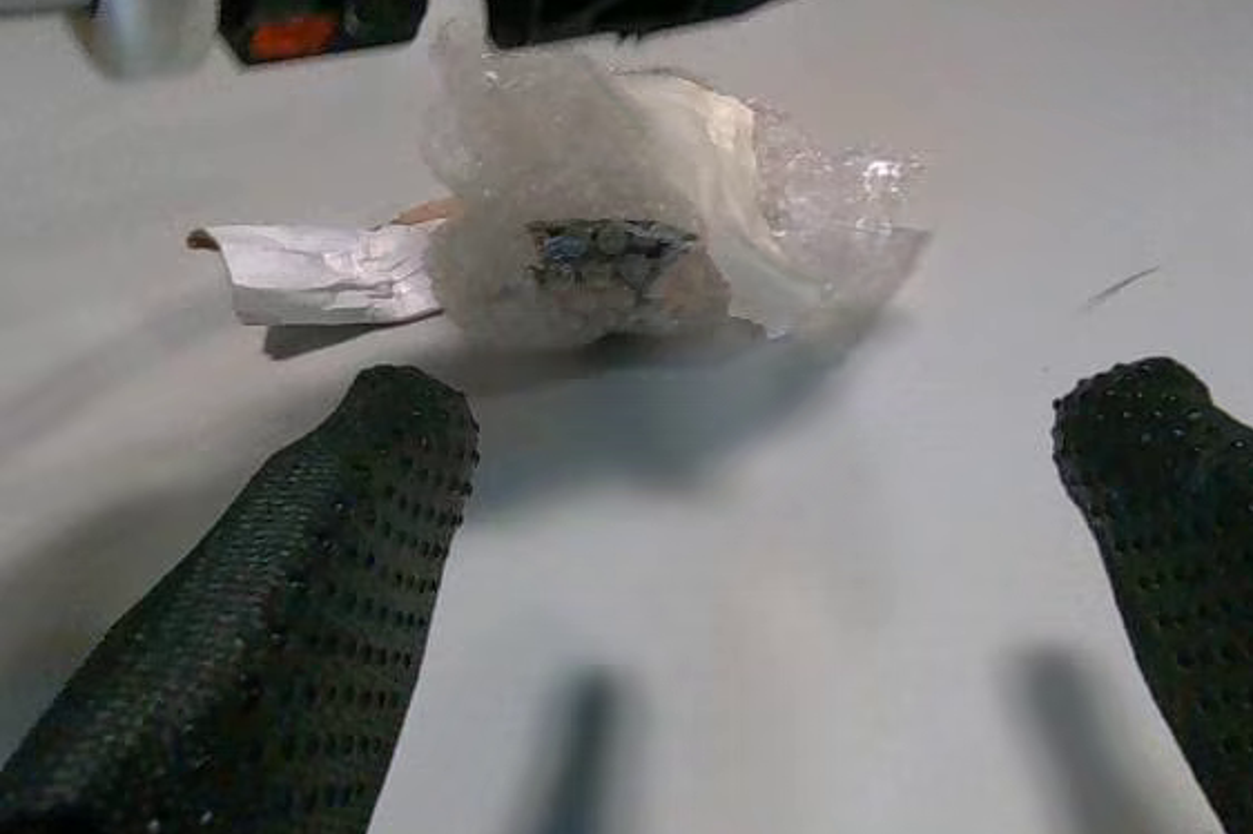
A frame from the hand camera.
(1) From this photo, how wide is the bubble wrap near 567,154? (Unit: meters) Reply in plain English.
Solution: The breadth of the bubble wrap near 567,154 is about 0.062 m.
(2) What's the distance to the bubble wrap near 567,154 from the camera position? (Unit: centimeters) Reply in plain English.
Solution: The depth of the bubble wrap near 567,154 is 19.7 cm.
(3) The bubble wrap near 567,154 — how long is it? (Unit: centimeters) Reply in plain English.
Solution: At full length, the bubble wrap near 567,154 measures close to 12.1 cm.
